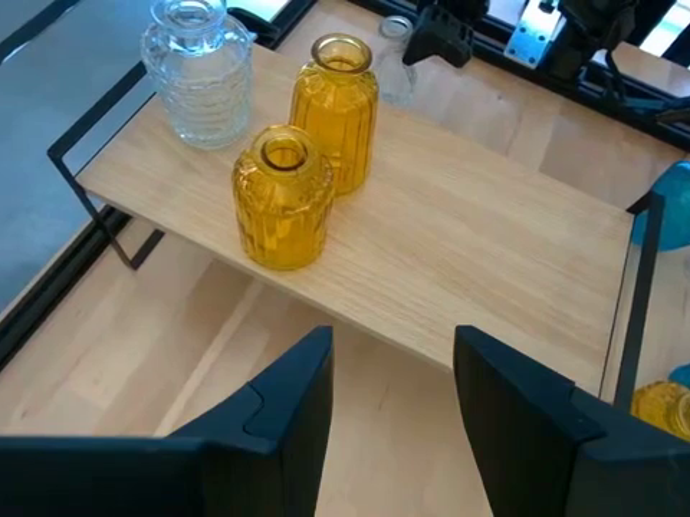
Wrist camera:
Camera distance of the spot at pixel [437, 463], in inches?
16.6
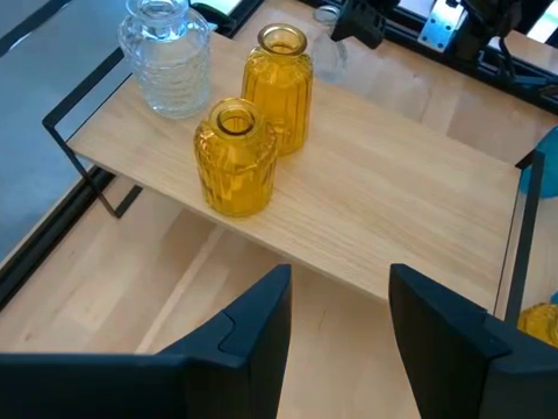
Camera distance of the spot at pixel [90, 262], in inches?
17.7
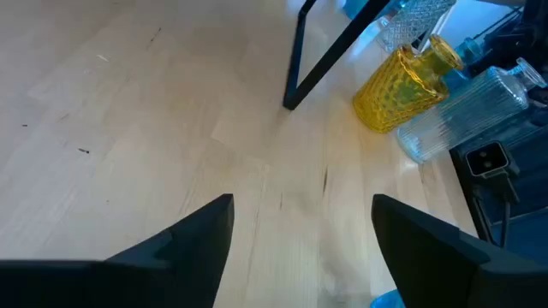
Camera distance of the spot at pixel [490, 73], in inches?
10.5
